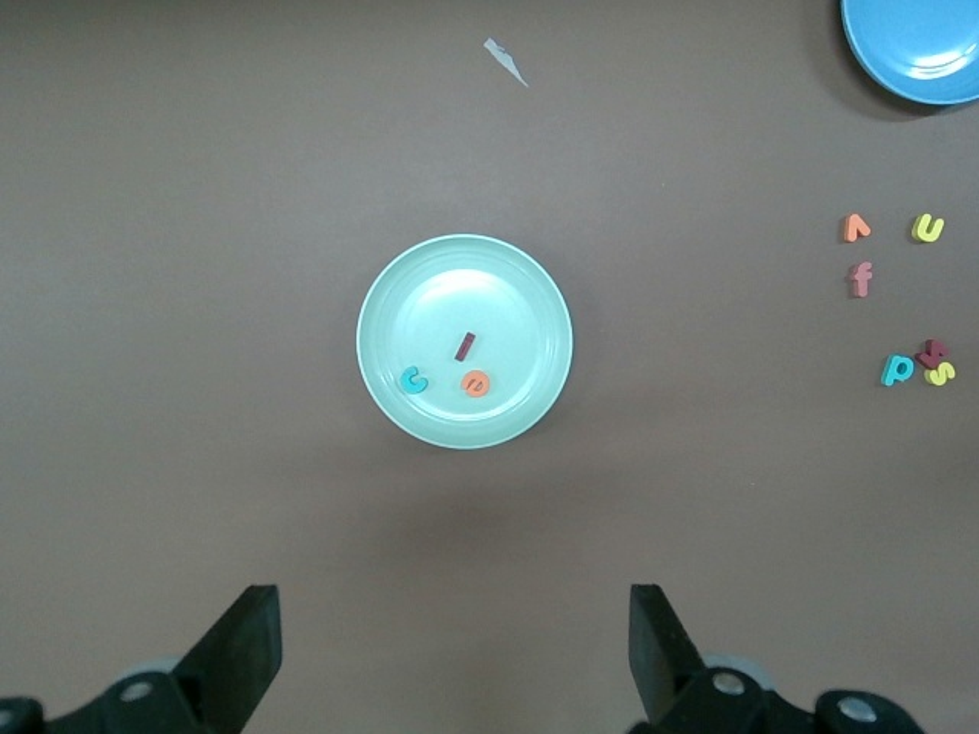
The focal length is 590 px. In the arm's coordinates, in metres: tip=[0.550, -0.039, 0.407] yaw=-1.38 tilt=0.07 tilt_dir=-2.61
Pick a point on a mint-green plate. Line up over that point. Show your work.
Mint-green plate: at (456, 286)
Going straight down, the gripper lands at: (473, 373)
Offset right in the image ≈ -0.015 m
Offset up in the image ≈ 0.082 m
Image right, in the arm's axes = (cos(yaw), sin(yaw)) = (cos(-1.38), sin(-1.38)) = (0.190, -0.982)
Image up, in the arm's axes = (-sin(yaw), cos(yaw)) = (0.982, 0.190)
Move = offset right × image right + offset up × image up = -0.015 × (0.190, -0.982) + 0.082 × (0.982, 0.190) = (0.078, 0.030) m
Goal = tip + move = (0.550, -0.039) + (0.078, 0.030) = (0.628, -0.009) m
Distance to move = √(0.078² + 0.030²) = 0.084 m
Lined up before moving (within 0.02 m)? 0.084 ≥ 0.02, so no
